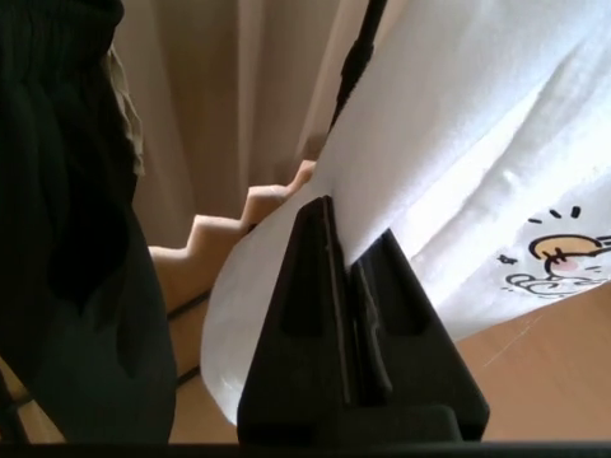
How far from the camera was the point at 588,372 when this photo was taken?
48.04 inches

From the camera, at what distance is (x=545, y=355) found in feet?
4.038

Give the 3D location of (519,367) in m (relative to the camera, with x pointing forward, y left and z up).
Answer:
(1.202, -0.626, -0.404)

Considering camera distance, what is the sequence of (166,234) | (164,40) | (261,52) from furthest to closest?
(166,234) > (261,52) > (164,40)

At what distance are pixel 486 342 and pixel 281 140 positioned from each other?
840mm

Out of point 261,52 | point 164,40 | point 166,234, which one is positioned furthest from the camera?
point 166,234

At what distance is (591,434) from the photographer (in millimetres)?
1142

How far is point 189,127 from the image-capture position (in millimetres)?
899

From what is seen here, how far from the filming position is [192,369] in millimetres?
1079

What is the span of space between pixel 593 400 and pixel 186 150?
1.316 meters

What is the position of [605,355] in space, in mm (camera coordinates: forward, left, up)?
(1249, -911, -386)

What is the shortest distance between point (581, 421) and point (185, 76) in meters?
1.345

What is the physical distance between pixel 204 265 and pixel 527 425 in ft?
3.309

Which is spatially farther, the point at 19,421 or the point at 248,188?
the point at 248,188

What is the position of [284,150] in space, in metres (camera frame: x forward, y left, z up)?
(1.170, 0.060, 0.221)

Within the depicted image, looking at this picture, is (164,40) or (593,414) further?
(593,414)

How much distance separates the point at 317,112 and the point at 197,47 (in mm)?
443

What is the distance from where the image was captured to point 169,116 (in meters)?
0.821

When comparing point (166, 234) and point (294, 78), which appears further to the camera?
point (166, 234)

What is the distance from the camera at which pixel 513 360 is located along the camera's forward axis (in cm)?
120.8

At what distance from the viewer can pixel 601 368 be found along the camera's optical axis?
1.230 metres

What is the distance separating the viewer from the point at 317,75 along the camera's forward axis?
37.33 inches

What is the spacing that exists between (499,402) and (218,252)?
35.79 inches
